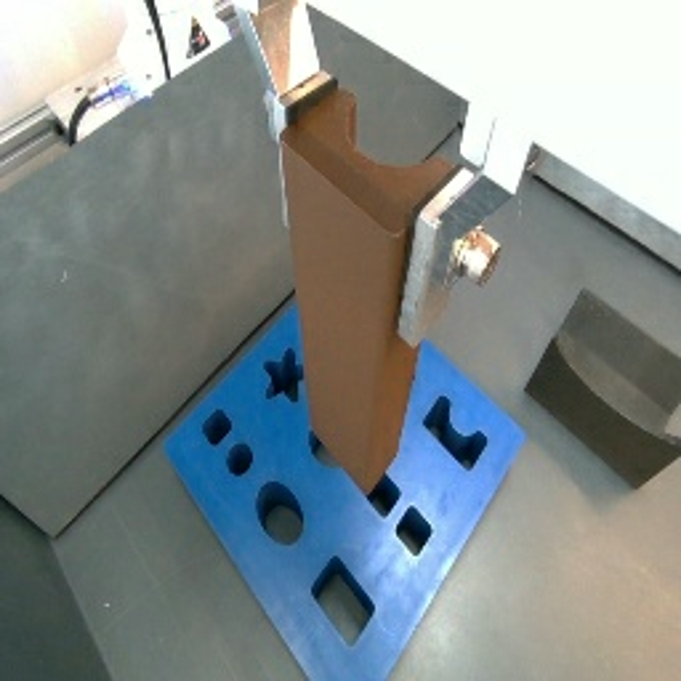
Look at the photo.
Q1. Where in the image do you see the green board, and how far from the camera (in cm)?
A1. There isn't a green board in this view.

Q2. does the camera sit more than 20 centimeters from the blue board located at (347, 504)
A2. Yes.

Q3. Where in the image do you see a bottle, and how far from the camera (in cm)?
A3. I can't answer that: there isn't a bottle in the photo.

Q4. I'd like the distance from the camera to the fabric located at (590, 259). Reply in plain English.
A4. I don't see the fabric anywhere in the frame.

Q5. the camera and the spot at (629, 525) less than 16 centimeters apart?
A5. No.

